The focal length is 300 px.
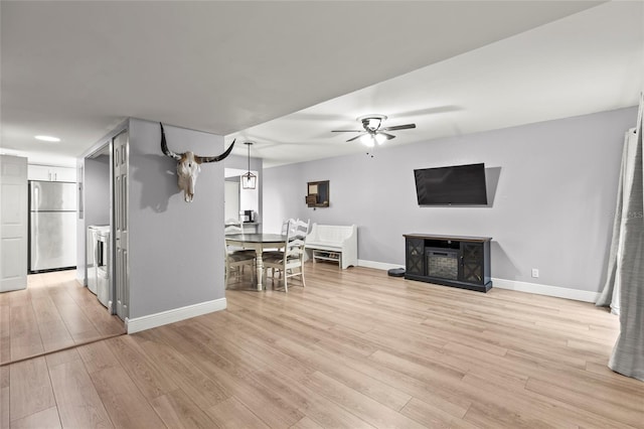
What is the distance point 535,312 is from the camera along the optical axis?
144 inches

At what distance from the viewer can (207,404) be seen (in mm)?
1970

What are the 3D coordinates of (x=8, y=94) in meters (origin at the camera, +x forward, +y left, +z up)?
(2.50, 2.58, 0.99)

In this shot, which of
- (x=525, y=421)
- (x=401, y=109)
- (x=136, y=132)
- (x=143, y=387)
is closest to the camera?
(x=525, y=421)

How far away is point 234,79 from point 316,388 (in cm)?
229

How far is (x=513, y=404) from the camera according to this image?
1.96m

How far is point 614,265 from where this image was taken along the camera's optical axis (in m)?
3.73

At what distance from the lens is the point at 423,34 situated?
166cm

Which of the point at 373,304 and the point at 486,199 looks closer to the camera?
the point at 373,304

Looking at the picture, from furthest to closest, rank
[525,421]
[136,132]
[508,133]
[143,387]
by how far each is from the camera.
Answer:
1. [508,133]
2. [136,132]
3. [143,387]
4. [525,421]

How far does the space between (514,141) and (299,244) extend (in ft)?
12.0

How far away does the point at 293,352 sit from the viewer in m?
2.67

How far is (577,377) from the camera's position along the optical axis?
227 centimetres

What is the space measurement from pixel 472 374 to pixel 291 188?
21.2ft

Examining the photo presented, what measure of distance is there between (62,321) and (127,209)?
161cm

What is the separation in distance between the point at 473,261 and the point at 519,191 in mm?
1240

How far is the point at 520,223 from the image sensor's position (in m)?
4.55

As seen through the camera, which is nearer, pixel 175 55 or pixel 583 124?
pixel 175 55

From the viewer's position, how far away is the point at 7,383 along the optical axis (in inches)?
87.8

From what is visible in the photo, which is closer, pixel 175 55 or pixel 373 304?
pixel 175 55

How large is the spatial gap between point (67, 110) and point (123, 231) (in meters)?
1.27

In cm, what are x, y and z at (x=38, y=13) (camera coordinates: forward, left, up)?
(147, 137, 97)

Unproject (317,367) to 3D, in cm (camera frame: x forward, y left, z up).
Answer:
(243, 4, -122)
